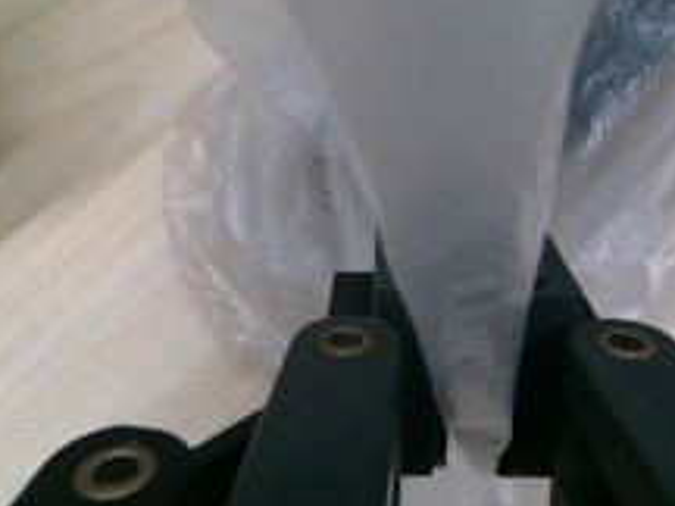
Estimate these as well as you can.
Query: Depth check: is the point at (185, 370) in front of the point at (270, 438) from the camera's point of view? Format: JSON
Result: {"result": false}
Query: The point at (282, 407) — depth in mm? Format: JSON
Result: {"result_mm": 67}
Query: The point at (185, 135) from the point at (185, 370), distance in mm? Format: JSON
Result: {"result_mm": 66}
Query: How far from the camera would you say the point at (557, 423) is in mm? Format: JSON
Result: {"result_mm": 81}
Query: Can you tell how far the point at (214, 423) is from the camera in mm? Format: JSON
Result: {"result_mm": 164}
